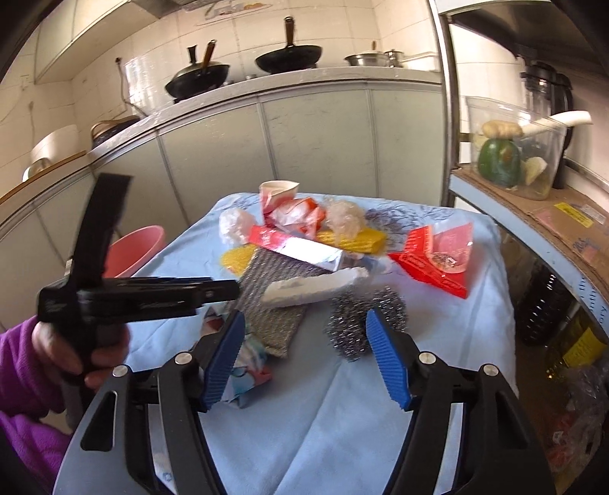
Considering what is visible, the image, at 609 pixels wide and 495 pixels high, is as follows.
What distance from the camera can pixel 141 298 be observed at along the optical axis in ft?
0.39

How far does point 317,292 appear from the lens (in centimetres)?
21.6

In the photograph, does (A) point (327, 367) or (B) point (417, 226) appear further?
(B) point (417, 226)

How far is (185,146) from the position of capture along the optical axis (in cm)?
71.5

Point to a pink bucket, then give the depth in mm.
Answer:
(133, 248), 481 mm

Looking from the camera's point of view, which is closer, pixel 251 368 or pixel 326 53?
pixel 251 368

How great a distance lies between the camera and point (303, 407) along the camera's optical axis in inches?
5.81

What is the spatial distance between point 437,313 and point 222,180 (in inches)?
32.49

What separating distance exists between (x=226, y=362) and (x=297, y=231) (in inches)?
9.85

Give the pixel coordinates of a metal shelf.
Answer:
(521, 230)

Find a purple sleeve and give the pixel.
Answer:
[23, 362]

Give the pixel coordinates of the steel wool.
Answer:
[362, 324]

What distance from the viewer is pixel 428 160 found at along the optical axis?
2.874ft

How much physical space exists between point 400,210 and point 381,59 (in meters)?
0.81

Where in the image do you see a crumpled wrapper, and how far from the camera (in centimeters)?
(247,362), 15.2 centimeters

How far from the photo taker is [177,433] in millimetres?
40

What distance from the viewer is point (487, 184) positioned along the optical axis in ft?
1.03

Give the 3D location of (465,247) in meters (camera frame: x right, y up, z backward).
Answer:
(0.163, 0.003, -0.198)

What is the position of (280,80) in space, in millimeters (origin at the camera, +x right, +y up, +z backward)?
(-82, 572, -634)

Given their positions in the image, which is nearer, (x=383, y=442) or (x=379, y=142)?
(x=383, y=442)

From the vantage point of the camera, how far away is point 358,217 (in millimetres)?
269

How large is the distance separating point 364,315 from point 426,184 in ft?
3.23
